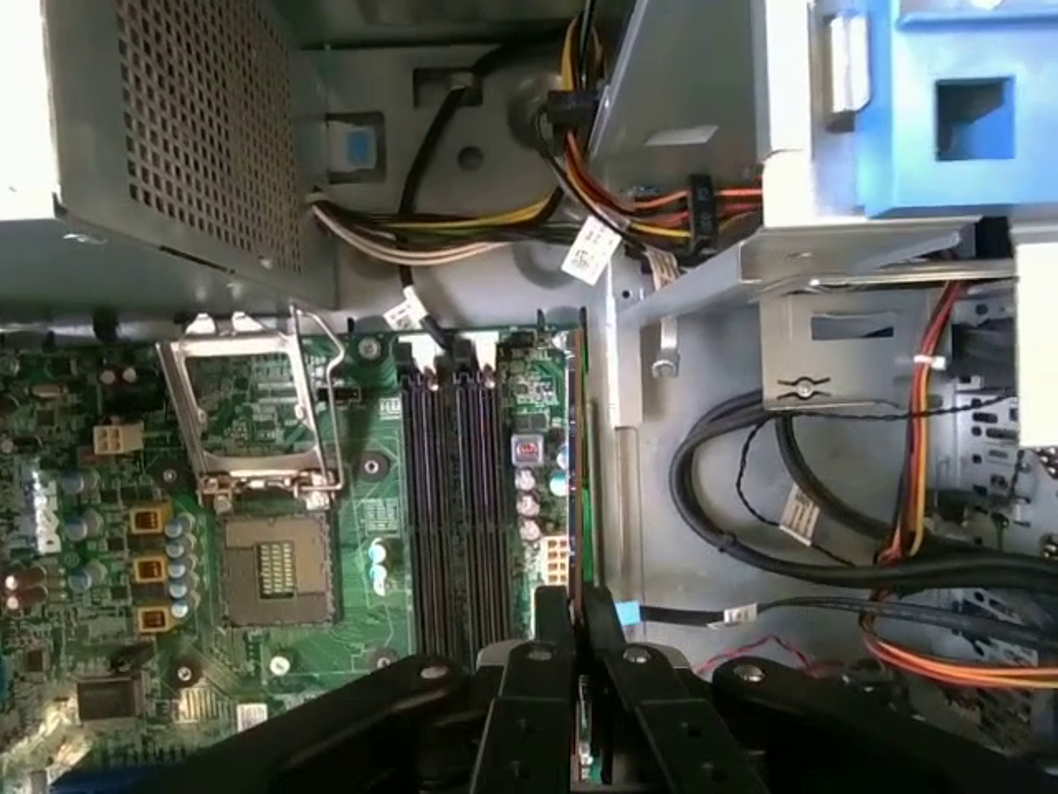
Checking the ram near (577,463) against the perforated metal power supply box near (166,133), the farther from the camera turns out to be the ram.
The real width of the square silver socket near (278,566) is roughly 4.0 centimetres.
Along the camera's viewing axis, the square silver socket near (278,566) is 24.1 centimetres out.
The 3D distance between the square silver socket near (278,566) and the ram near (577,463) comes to 11.7 centimetres.
